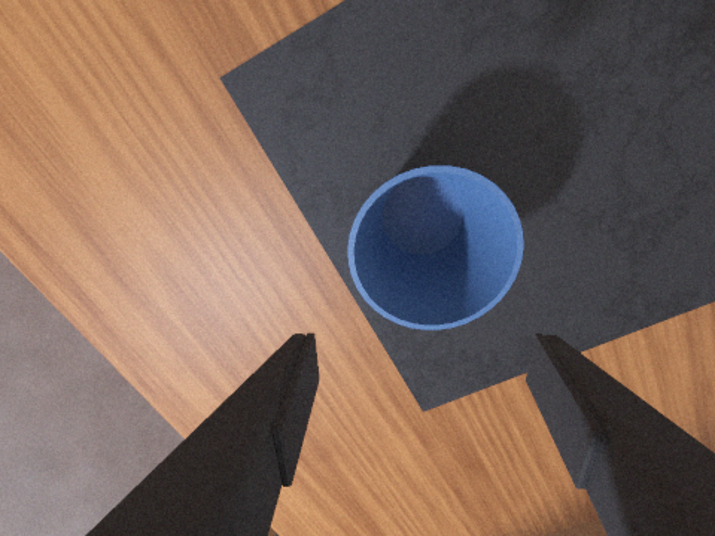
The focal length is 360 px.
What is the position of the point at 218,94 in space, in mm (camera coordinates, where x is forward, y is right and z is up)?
(227, -82, 105)

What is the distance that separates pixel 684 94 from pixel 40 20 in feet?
1.232

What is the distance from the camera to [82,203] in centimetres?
26.2

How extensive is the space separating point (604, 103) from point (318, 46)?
0.569 feet

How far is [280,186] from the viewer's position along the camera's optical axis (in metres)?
0.246

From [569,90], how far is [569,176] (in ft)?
0.170

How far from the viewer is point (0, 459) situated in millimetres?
419

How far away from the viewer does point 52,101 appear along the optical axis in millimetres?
237

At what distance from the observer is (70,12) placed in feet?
0.713

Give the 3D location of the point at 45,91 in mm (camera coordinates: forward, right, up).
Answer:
(235, -185, 106)

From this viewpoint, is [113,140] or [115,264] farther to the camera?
[115,264]

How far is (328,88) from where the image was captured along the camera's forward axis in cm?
21.7

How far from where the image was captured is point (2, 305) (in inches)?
19.00

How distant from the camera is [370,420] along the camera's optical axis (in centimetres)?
32.1

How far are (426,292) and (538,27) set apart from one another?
0.163 meters
